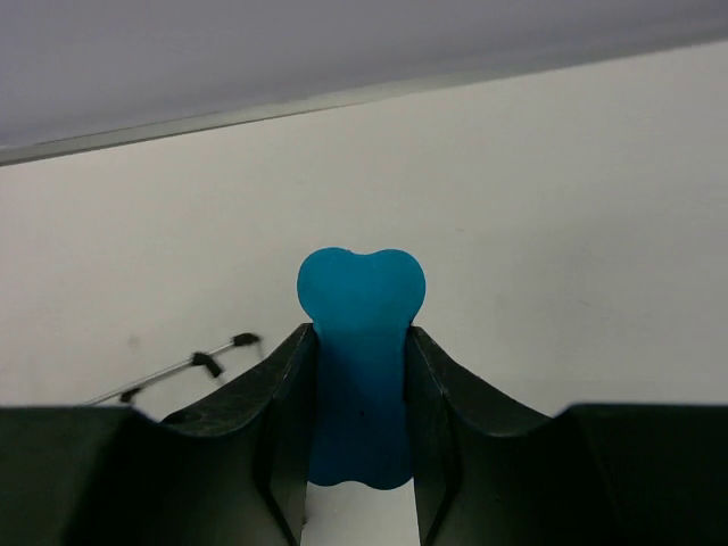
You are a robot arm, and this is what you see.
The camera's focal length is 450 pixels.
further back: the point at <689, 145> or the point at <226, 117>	the point at <226, 117>
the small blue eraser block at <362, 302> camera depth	130 mm
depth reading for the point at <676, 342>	339 mm
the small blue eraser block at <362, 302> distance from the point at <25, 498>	103 mm
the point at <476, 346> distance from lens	378 mm
